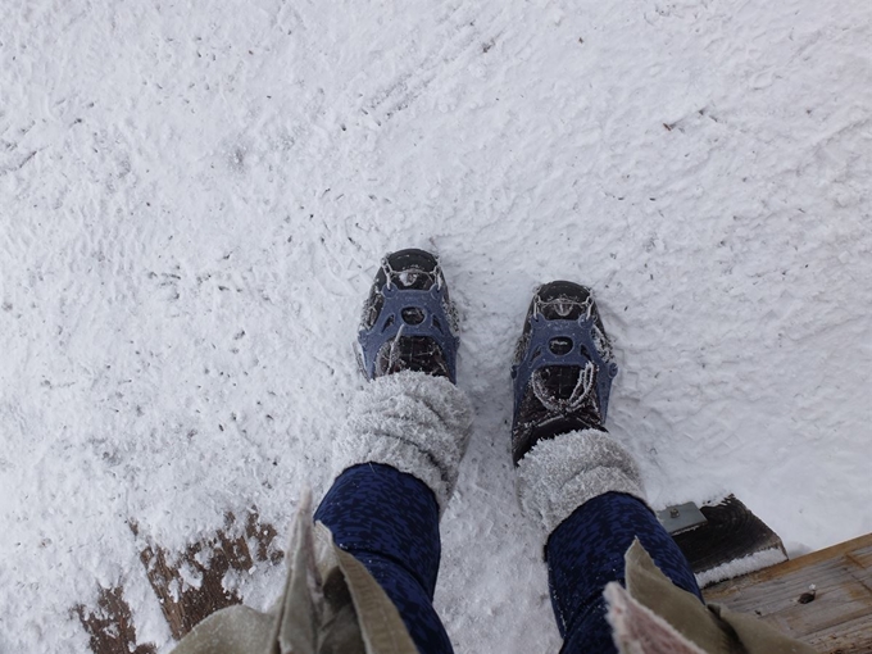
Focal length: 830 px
In the actual world, the blue boot at column 561, row 367 is how far from the gray fleece cuff at column 409, row 430?
About 192 mm
What's the depth to the blue boot at column 561, row 367?
About 891 mm
Which is closer: the gray fleece cuff at column 409, row 430, point column 92, row 153?
The gray fleece cuff at column 409, row 430
How far are point column 817, row 25 and point column 172, row 445 from each other?
About 833 mm
Report the depth value at point column 172, row 445.
About 923 mm
what depth is point column 711, row 377 at
About 900 mm
In this picture, how far from the camera is point column 817, row 25?
About 872 mm
Judging from the image, how far is point column 92, row 153 from point column 711, row 377?
About 736 mm
